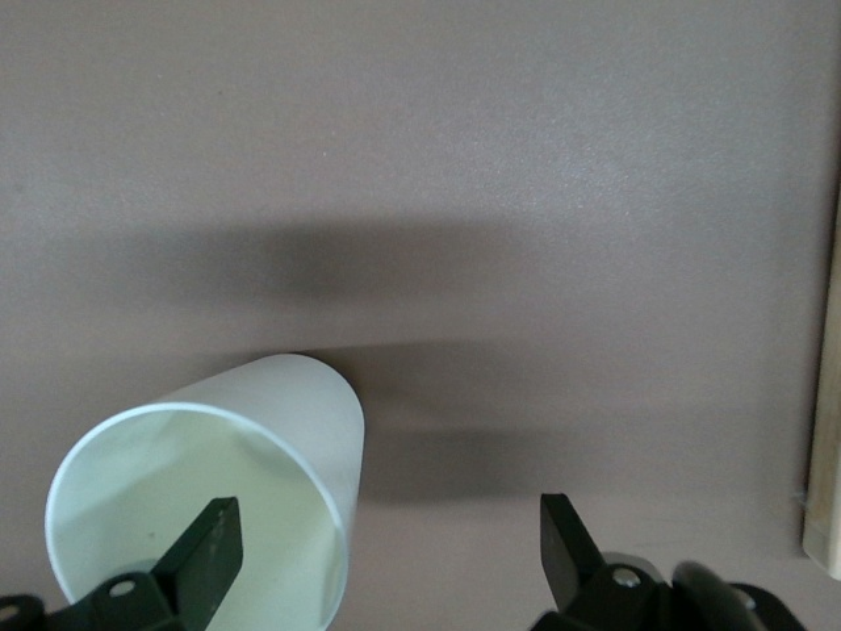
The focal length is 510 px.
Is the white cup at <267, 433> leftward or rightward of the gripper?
left
